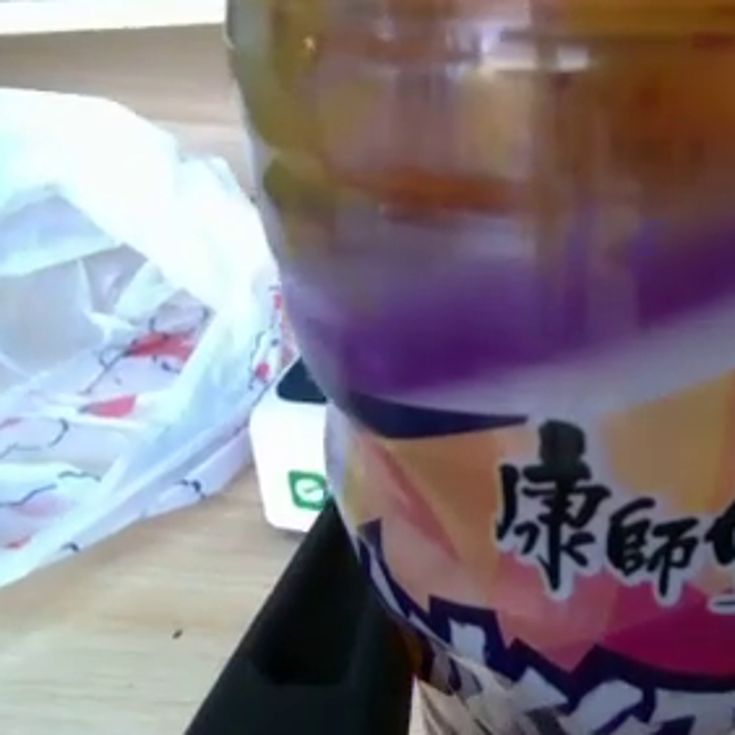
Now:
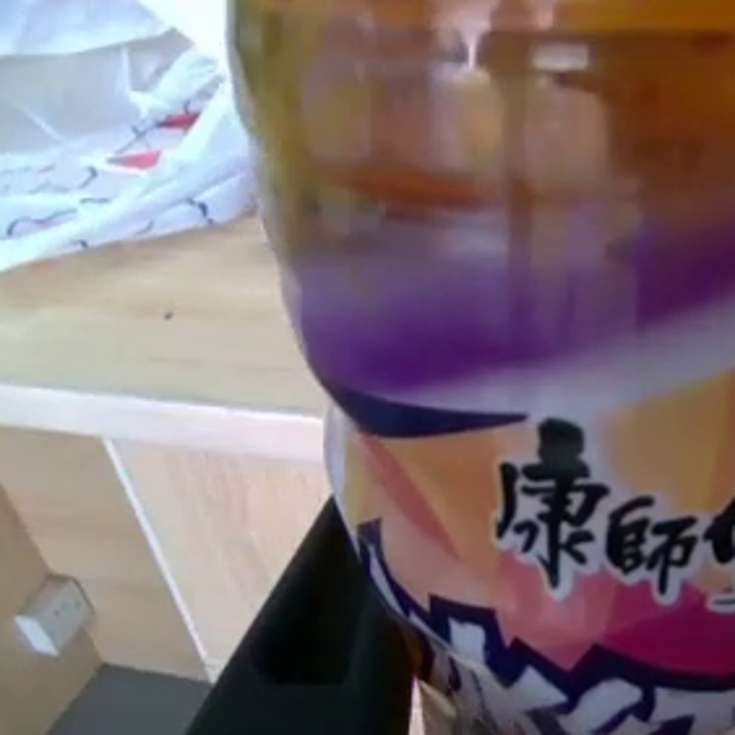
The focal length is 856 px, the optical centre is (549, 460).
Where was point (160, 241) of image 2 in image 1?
[155, 521]
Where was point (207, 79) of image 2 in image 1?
[168, 293]
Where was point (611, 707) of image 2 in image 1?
moved
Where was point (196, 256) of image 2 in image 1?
[197, 541]
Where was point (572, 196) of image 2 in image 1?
moved
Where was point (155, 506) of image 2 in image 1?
out of view
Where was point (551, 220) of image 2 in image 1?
moved
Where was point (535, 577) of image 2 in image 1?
moved
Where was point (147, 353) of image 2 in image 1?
[162, 688]
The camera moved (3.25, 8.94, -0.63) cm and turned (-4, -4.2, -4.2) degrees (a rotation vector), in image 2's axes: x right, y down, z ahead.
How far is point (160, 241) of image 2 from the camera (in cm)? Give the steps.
Same point in image 1: (155, 521)
Lens distortion: small
Corrected for the turn = (155, 521) rotated by (4, 4.2, 4.2) degrees = (228, 434)
Shift in y = 434 - 241 = 193 px
Pixels from centre = 434 - 460 = -26 px
Depth = (focal length * move down - pixels from centre * move ahead) / shift = (856 * 8.94 - (-26) * (-0.63)) / 193 = (7652.64 - 16.38) / 193 = 7636.26 / 193 = 39.6 cm
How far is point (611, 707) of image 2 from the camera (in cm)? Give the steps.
Same point in image 1: it moved, so can't triangulate
Depth by eye ~ 7.8 cm
